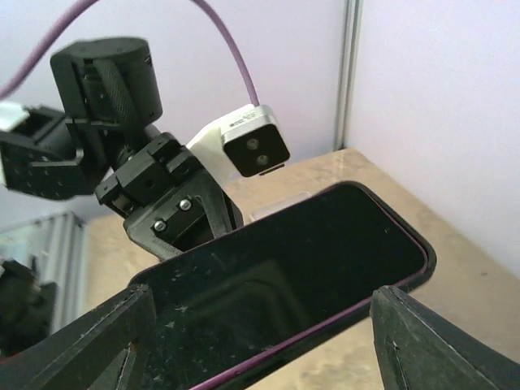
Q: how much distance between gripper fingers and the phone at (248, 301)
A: Around 5.8 centimeters to the phone at (248, 301).
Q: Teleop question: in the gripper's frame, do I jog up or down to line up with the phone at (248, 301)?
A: Shift down.
